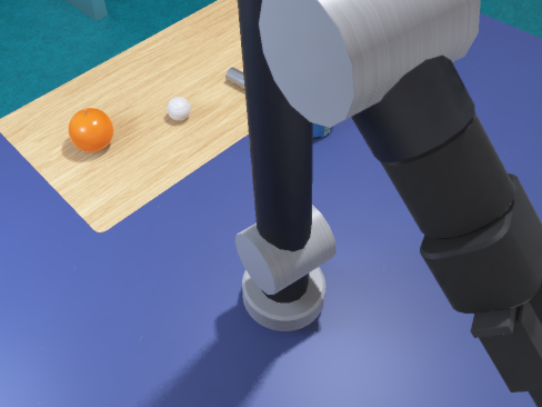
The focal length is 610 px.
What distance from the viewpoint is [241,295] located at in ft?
2.690

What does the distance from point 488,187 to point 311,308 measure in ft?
1.460

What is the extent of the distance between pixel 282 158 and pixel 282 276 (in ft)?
0.533

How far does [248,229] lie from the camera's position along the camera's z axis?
2.324ft

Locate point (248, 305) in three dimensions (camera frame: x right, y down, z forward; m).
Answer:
(-0.029, 0.129, 0.783)

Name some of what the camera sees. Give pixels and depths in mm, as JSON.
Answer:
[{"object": "ball", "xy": [179, 108], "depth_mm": 1005}]

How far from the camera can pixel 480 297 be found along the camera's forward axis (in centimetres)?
36.8

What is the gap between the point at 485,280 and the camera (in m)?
0.360

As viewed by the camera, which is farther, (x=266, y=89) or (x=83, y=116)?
(x=83, y=116)

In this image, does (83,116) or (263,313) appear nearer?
(263,313)

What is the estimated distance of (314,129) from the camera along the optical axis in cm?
98.1

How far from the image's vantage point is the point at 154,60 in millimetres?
1140

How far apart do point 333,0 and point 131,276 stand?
2.021 feet

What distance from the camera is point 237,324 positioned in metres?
0.793

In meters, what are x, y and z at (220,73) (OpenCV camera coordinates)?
(-0.093, -0.237, 1.114)

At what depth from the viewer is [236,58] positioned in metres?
1.142

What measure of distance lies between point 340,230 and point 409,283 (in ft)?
0.391
